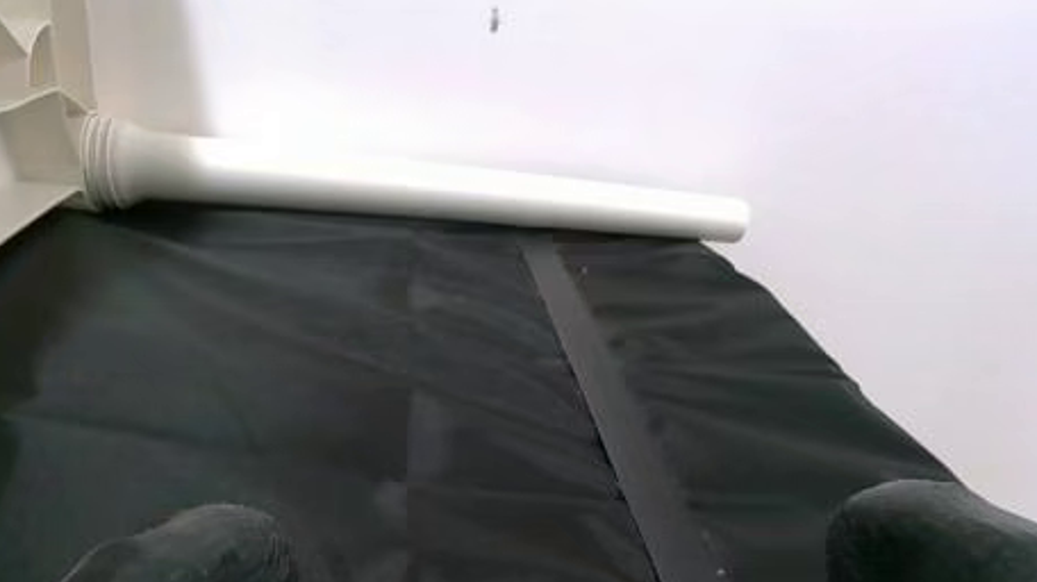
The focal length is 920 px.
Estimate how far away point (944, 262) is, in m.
0.587
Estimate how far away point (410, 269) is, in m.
0.433
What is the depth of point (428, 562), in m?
0.223
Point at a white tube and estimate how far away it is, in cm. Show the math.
Position in the image: (133, 162)
Endpoints: (84, 160), (719, 195)
Size in pixels = √((719 - 84)² + (195 - 160)²) = 636 px
Actual size ≈ 34.7 cm
Depth = focal length × actual size / size in pixels = 920 × 34.7 / 636 = 50.2 cm
